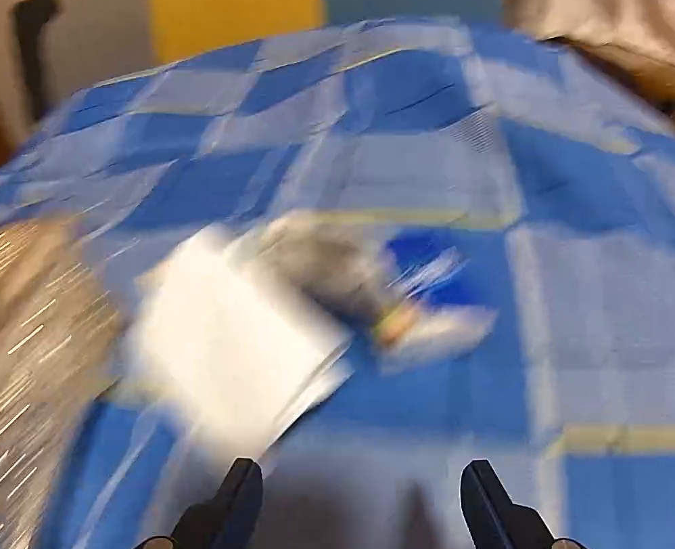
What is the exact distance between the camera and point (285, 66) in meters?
0.650

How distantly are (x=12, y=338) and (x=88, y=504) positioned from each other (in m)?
0.089

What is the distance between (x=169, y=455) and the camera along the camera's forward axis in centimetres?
17.6

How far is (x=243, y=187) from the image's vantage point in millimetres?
353

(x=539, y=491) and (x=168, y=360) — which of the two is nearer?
(x=539, y=491)

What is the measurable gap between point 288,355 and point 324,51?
2.000ft

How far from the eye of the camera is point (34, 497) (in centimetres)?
13.2

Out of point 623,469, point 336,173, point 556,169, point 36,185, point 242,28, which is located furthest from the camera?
point 242,28

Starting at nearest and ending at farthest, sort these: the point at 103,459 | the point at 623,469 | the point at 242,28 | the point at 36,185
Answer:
the point at 623,469 < the point at 103,459 < the point at 36,185 < the point at 242,28

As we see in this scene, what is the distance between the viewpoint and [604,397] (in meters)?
0.167

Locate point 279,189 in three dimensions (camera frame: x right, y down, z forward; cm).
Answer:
(-4.8, -7.1, 33.8)

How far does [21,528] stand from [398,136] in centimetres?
41.7

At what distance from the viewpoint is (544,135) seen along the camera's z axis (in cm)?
33.3

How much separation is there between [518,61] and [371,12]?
0.396 meters

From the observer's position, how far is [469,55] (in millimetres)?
454

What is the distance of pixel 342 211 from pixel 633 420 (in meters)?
0.233

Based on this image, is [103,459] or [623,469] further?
[103,459]

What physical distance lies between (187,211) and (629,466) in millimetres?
359

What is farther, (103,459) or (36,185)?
(36,185)

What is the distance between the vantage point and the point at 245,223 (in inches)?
12.11

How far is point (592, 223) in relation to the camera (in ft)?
0.856

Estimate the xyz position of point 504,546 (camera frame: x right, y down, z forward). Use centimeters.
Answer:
(3.5, 5.4, 6.7)

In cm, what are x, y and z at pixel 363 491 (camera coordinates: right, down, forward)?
(1.0, 8.9, 15.4)
